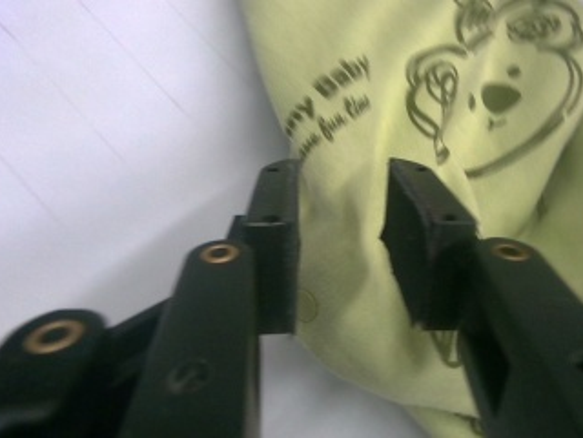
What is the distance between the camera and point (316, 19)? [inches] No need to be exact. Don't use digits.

six inches

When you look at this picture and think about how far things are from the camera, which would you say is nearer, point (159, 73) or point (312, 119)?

point (312, 119)

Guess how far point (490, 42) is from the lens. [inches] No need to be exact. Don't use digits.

six inches

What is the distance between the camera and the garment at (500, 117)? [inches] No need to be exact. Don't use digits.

six inches

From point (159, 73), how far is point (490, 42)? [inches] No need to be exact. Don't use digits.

six inches

